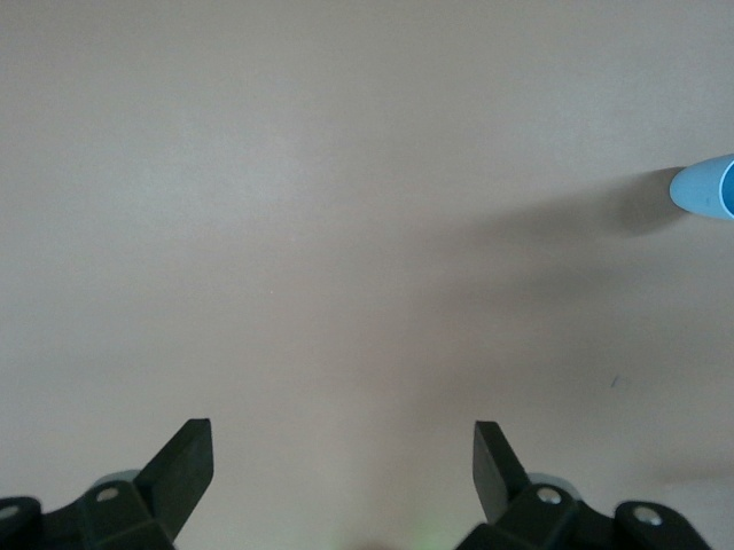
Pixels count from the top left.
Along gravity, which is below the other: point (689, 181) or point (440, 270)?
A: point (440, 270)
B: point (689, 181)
A
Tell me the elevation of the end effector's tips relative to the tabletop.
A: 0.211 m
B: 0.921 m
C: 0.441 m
C
